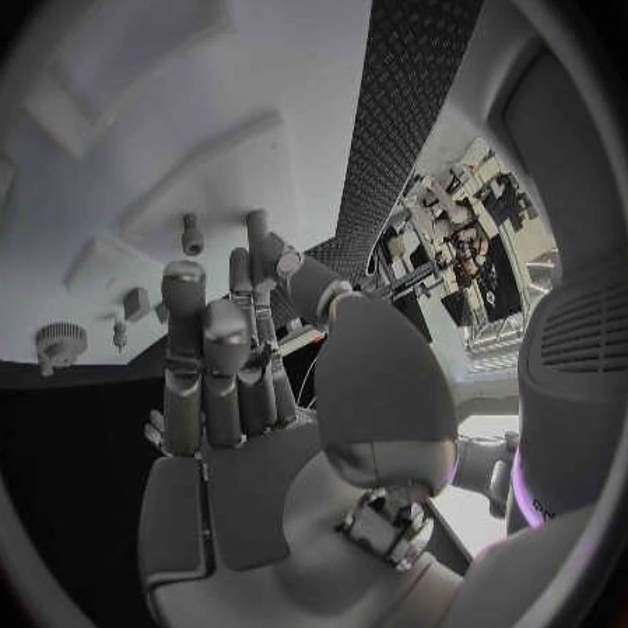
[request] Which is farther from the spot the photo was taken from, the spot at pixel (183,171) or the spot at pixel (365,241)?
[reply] the spot at pixel (365,241)
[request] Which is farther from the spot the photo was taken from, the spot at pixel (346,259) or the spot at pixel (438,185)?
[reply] the spot at pixel (438,185)
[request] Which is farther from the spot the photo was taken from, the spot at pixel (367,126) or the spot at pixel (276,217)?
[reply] the spot at pixel (276,217)
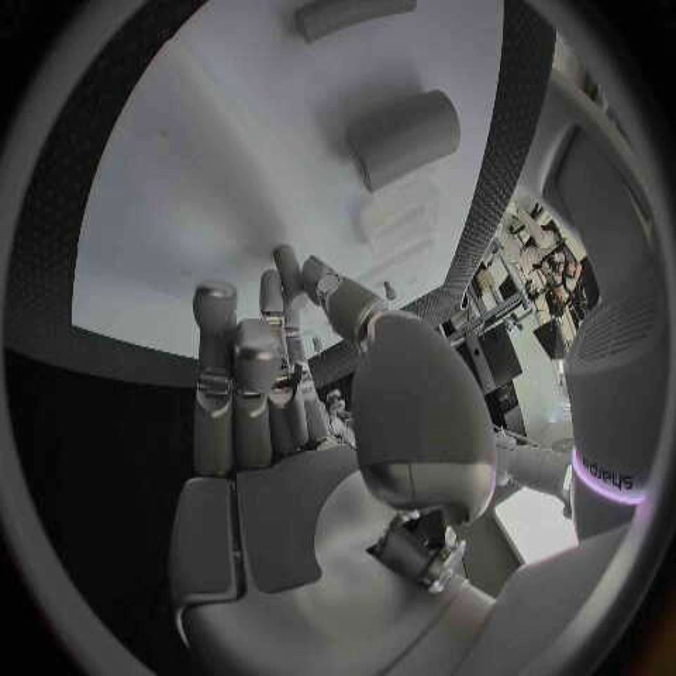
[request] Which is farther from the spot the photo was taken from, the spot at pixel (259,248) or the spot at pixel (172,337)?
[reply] the spot at pixel (172,337)
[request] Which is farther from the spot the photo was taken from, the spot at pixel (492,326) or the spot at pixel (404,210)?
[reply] the spot at pixel (492,326)
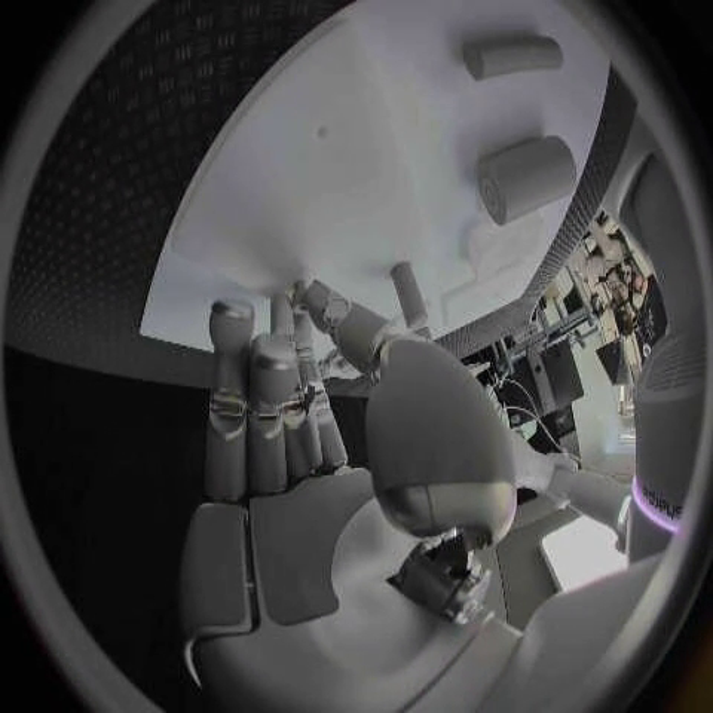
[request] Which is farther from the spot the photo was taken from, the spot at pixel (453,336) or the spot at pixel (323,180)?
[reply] the spot at pixel (453,336)
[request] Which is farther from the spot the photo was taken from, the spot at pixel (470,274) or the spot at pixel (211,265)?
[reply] the spot at pixel (470,274)
